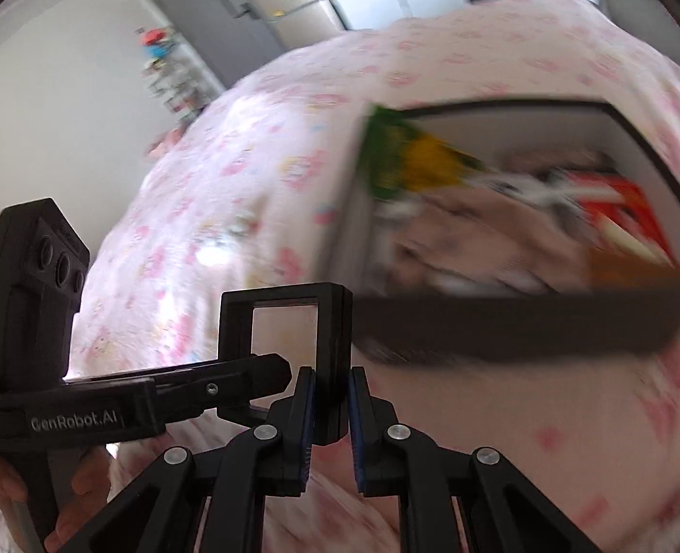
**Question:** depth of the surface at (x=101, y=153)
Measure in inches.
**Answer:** ~57.2 in

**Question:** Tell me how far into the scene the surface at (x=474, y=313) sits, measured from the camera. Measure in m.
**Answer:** ~0.160 m

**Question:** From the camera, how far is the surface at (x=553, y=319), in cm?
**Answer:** ~14.4 cm

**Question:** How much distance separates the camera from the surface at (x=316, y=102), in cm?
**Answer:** ~54.5 cm

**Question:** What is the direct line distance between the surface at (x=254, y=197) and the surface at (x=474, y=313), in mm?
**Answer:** ~407 mm

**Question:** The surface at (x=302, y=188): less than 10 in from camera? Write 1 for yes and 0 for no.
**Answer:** 0

